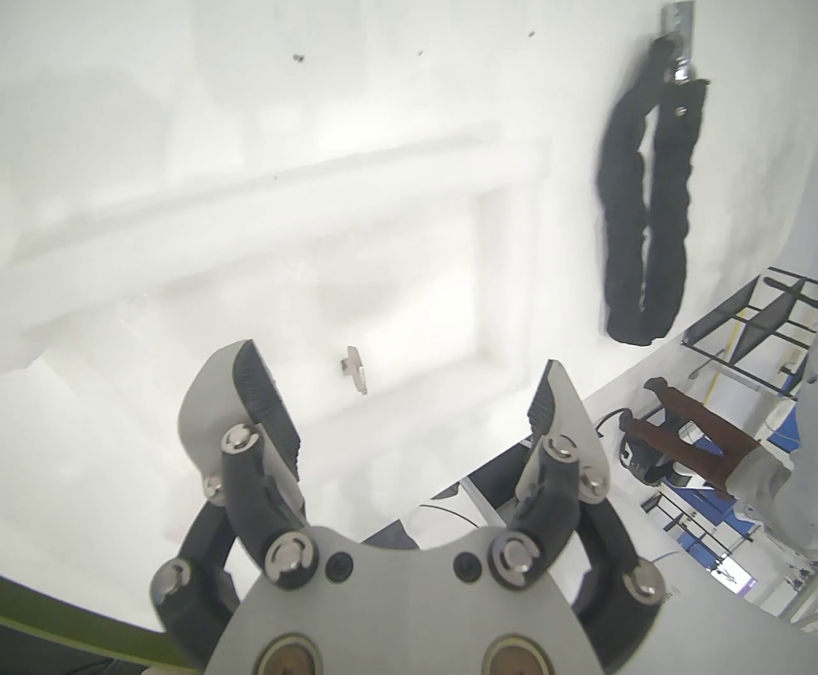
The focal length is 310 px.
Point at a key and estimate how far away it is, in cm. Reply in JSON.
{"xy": [354, 372], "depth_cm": 19.7}
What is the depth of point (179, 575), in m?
0.07
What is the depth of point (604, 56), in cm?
17.8
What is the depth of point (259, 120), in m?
0.13
